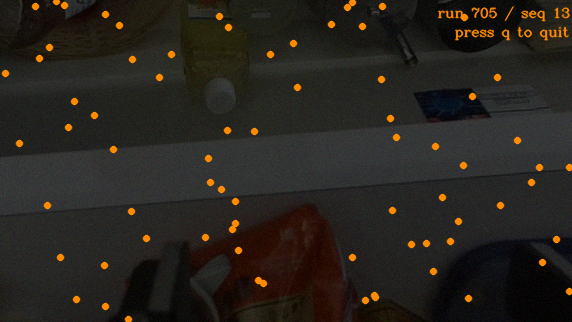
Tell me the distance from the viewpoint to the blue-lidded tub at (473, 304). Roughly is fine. Somewhere near 29 centimetres.
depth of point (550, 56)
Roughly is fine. Maybe 72 centimetres.
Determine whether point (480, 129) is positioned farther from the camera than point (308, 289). yep
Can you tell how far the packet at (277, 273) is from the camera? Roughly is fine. Around 23 centimetres.
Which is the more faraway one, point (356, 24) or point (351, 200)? Probably point (356, 24).
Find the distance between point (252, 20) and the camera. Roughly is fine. It's 63 centimetres away.
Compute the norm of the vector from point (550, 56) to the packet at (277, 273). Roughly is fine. Roughly 60 centimetres.
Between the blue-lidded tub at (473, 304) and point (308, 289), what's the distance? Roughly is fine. It's about 11 centimetres.
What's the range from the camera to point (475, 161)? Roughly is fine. About 27 centimetres.
